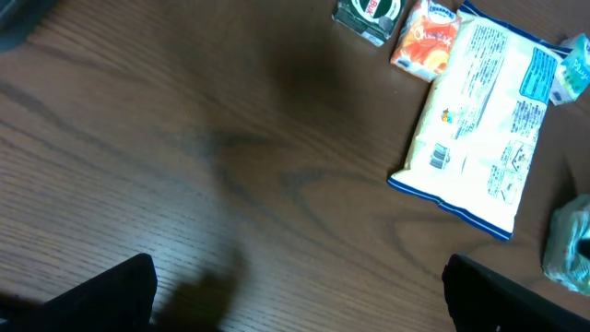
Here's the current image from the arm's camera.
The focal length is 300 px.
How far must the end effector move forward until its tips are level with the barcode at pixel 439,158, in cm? 19.8
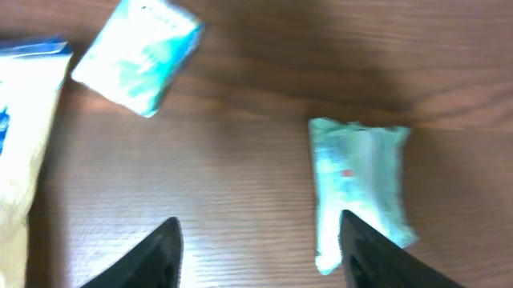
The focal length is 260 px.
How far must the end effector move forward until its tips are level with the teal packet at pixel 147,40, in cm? 10.7
